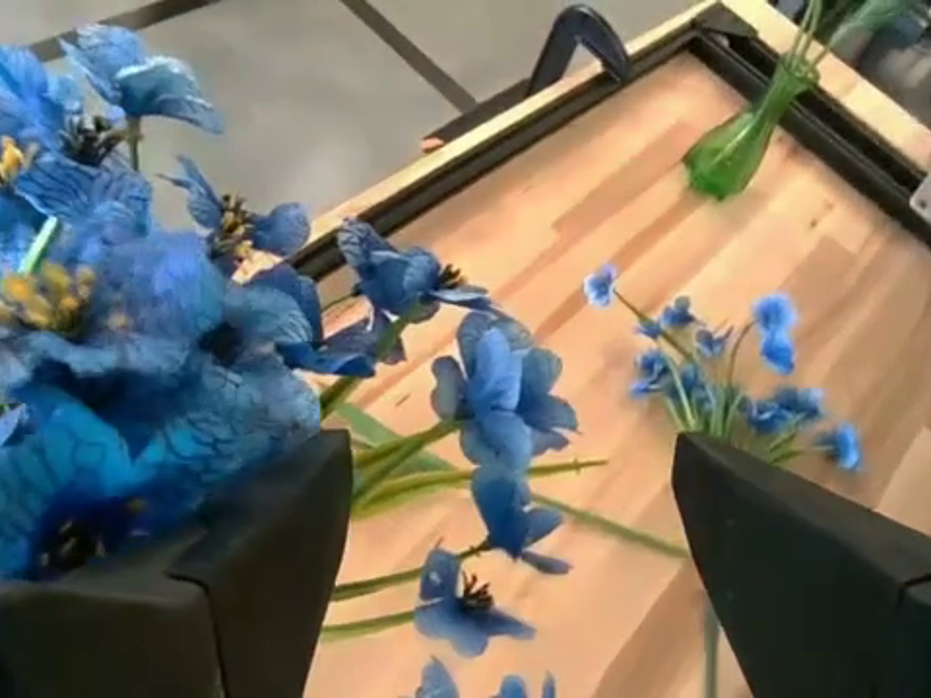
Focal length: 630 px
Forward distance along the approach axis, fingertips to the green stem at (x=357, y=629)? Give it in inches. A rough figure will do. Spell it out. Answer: eight inches
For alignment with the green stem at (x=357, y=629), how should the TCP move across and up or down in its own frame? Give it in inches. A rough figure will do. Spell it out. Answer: left three inches, down nine inches
